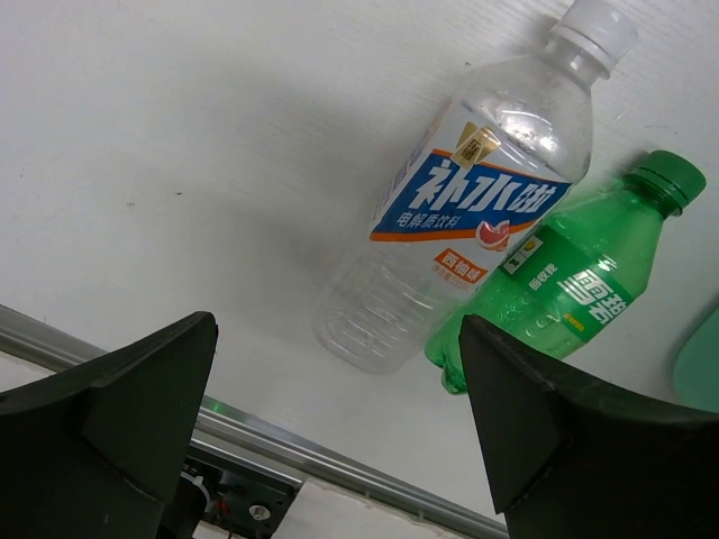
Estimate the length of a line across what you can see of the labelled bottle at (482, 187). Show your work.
Real span ≈ 6.1 cm
Endpoints: (422, 141), (532, 225)
Span in the image = √((532 − 422)² + (225 − 141)²) = 138 px
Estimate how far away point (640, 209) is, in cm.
21.3
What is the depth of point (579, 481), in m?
0.07
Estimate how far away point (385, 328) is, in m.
0.22
